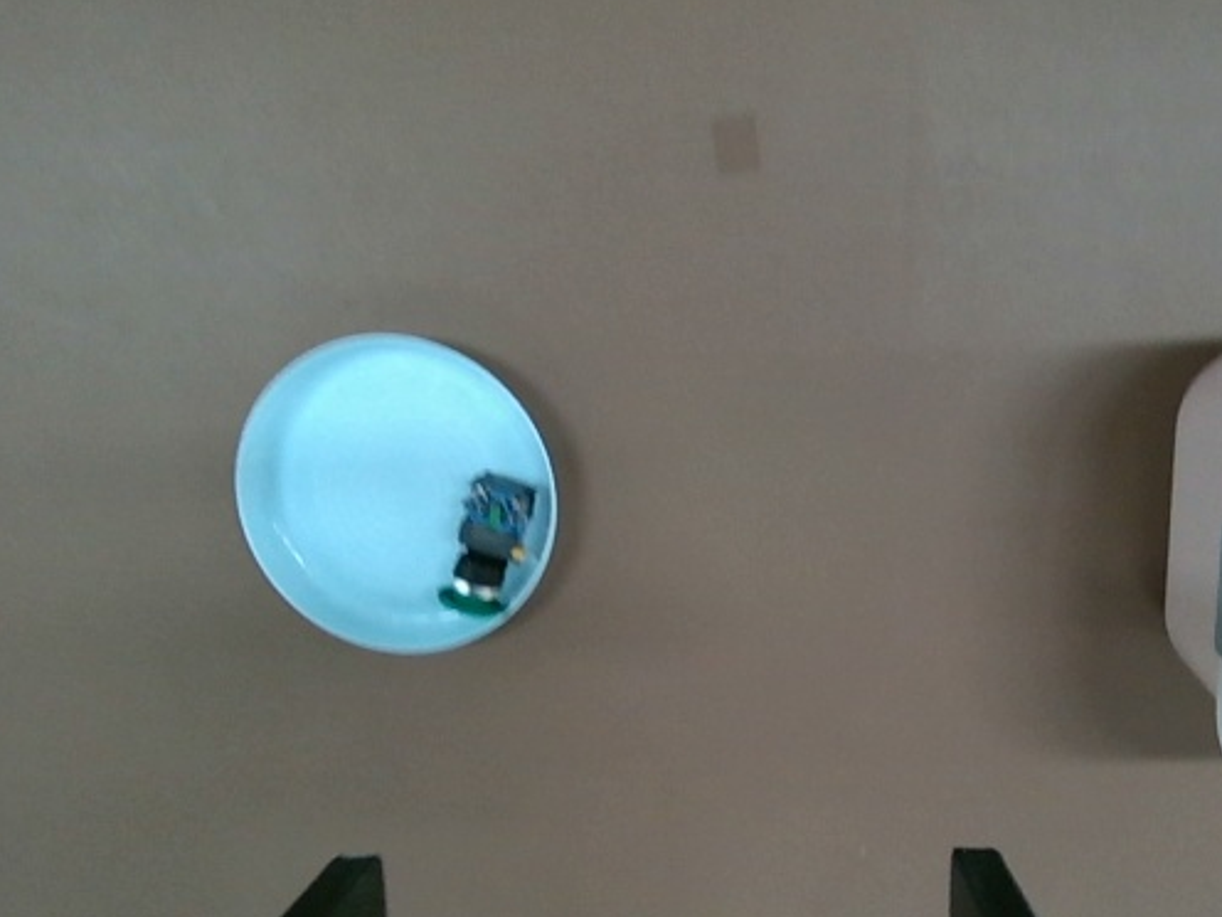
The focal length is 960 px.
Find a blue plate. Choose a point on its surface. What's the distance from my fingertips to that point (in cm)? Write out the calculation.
Where the fingertips would meet: pixel (674, 869), depth ≈ 16.4 cm
Blue plate: pixel (363, 447), depth ≈ 55.4 cm
Forward = object depth − fingertip depth = 55.4 − 16.4 = 39.0 cm
Right of the fingertips ≈ -20.5 cm
Down from the fingertips ≈ -9.8 cm
Distance = √(forward² + right² + down²) = √(39.0² + (-20.5)² + (-9.8)²) = 45.1 cm
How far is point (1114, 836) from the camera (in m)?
0.601
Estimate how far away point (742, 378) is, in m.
0.541
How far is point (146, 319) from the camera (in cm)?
54.3
